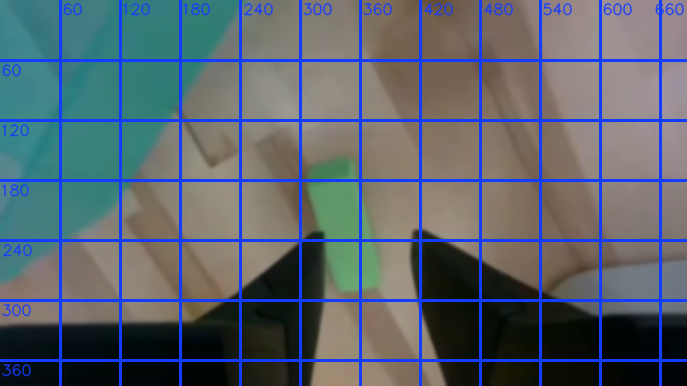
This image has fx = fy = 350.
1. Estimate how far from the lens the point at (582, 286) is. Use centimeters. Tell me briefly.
14.0 cm.
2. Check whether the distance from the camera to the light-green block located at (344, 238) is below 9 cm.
No.
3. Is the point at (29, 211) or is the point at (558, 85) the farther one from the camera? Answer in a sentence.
The point at (558, 85) lies farther out.
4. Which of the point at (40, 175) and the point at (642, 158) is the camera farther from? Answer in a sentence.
That would be the point at (642, 158).
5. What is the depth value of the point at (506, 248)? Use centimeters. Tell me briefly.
15.7 cm from the camera.
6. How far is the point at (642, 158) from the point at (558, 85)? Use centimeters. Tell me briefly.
approx 4.6 cm
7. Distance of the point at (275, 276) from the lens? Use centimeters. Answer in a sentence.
I'd say 7.5 cm.
